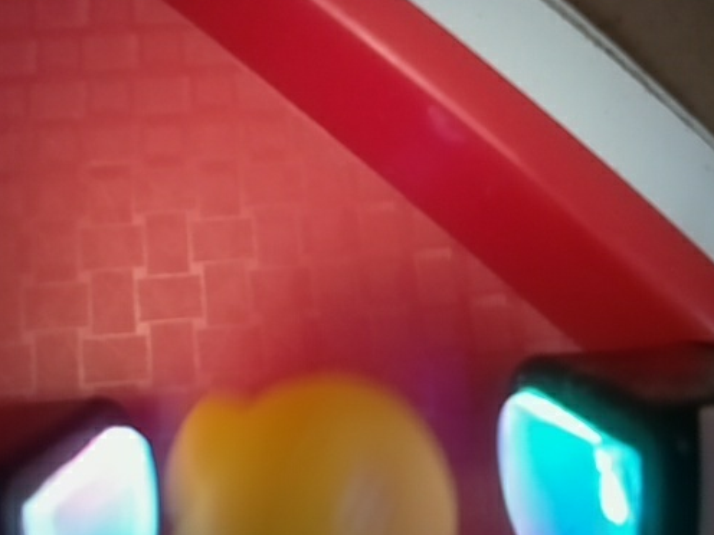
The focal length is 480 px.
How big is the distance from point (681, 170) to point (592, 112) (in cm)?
2.4

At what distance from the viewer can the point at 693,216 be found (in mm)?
100

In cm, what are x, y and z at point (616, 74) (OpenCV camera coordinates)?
(5.7, -4.3, 10.3)

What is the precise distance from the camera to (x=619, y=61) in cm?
10.4

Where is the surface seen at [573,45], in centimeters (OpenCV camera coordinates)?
(4.7, -4.8, 10.2)

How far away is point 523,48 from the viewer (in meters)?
0.10

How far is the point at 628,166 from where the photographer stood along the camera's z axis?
0.324ft

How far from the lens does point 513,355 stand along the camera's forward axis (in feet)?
0.32

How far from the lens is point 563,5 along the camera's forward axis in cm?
10.3

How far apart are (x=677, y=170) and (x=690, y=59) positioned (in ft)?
0.08

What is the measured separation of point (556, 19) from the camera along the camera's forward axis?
10.2 centimetres

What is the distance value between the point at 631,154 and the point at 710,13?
3.1 cm

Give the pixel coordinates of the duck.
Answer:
(310, 499)

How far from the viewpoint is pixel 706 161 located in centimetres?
10.4
